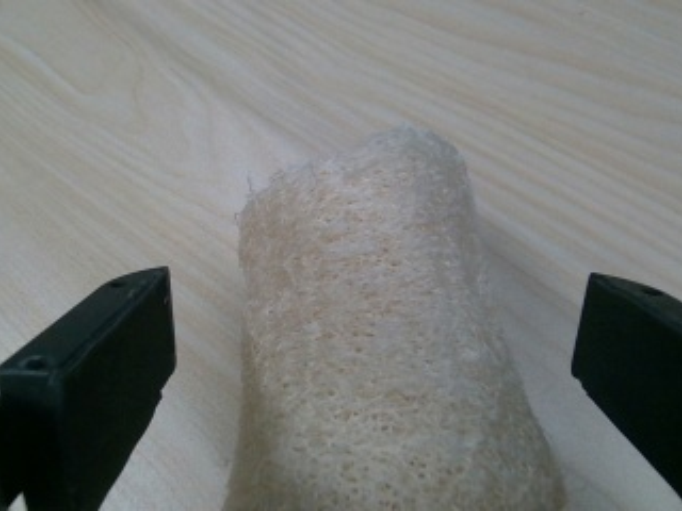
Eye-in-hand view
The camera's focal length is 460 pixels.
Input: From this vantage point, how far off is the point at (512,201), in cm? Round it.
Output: Somewhere near 16 cm.
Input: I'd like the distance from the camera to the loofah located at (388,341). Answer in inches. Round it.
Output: 3 in from the camera.
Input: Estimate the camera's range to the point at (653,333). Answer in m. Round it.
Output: Depth: 0.07 m.
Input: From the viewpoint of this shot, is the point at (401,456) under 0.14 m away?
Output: yes
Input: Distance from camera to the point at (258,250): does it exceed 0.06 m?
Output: yes
